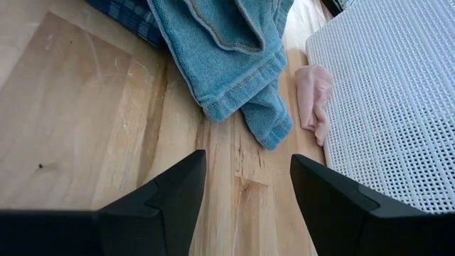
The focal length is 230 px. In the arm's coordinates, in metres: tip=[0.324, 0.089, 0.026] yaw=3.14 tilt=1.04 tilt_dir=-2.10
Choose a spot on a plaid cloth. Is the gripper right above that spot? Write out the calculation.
Plaid cloth: pixel (130, 11)
Where the gripper would land: (195, 185)
Gap right in the image: about -0.062 m
Gap up in the image: about 0.094 m
Image right, in the arm's axes = (cos(yaw), sin(yaw)) = (cos(3.14), sin(3.14)) = (-1.000, 0.002)
Image up, in the arm's axes = (-sin(yaw), cos(yaw)) = (-0.002, -1.000)
Move = gap right * image right + gap up * image up = -0.062 * (-1.000, 0.002) + 0.094 * (-0.002, -1.000) = (0.062, -0.094) m
Goal = tip + move = (0.324, 0.089) + (0.062, -0.094) = (0.386, -0.005) m
Length of the move = sqrt(0.062^2 + (-0.094)^2) = 0.113 m
Lined up (within 0.02 m)? 0.113 >= 0.02, so no
